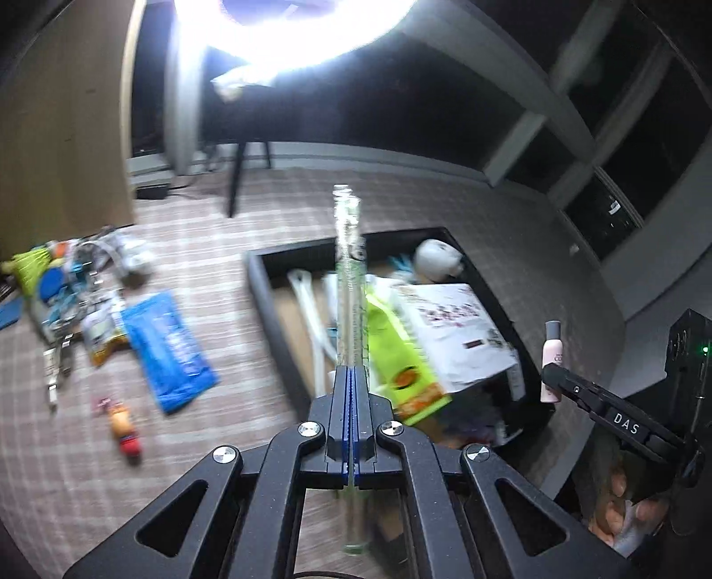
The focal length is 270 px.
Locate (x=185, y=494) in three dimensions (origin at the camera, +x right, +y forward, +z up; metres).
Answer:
(-0.040, 0.044, -0.046)

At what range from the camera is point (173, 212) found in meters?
0.301

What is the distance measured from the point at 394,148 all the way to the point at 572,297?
0.655 meters

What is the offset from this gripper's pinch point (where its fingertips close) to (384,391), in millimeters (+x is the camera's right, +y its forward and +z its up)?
(29, 102, -47)

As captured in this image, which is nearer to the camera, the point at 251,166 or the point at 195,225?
the point at 195,225

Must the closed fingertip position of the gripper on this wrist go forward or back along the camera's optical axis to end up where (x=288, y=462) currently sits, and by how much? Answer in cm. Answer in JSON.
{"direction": "back", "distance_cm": 7.1}

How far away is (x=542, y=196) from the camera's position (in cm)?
109.5

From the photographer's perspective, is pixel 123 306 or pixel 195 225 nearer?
pixel 123 306

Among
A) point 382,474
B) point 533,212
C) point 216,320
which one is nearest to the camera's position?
point 382,474

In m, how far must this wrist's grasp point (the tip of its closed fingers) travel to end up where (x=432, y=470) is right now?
0.077

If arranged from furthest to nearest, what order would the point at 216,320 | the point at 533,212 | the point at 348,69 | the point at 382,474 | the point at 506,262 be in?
the point at 533,212 > the point at 506,262 > the point at 348,69 > the point at 216,320 > the point at 382,474

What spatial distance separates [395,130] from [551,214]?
928mm

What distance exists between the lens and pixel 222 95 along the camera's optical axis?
240 mm

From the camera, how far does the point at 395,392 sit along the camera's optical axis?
22.8 cm

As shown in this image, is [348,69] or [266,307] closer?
[266,307]

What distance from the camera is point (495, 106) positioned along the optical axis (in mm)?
557

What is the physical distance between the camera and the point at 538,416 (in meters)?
0.287

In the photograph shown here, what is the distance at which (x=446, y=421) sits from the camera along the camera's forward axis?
0.768ft

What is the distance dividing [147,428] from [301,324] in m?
0.190

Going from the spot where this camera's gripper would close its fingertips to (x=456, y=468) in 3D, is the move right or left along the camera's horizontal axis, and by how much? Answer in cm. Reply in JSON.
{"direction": "right", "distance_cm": 2.9}

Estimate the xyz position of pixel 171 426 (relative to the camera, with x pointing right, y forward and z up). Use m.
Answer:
(-0.160, 0.183, -0.112)

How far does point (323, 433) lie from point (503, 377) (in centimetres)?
29.8

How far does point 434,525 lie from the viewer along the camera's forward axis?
0.039 metres

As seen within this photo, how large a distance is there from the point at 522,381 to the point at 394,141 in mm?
591

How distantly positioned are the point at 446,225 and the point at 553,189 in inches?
43.49

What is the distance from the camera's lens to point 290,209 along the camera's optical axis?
15.16 inches

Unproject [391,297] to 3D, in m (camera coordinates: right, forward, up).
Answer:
(0.038, 0.258, 0.002)
